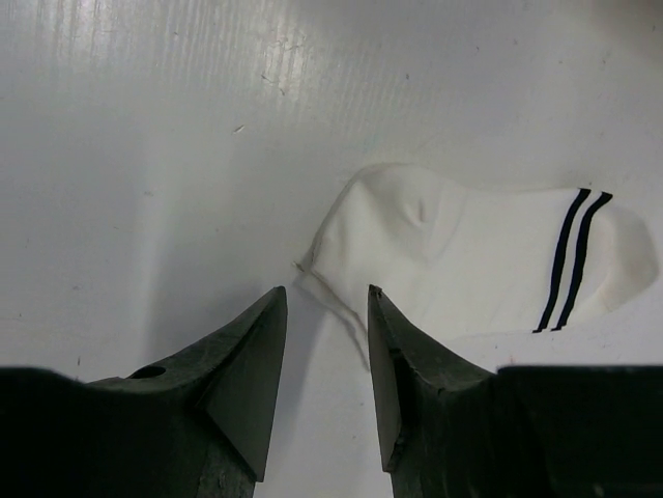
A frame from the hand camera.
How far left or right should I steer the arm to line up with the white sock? Right: 7.0 centimeters
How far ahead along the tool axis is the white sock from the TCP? 4.3 centimeters
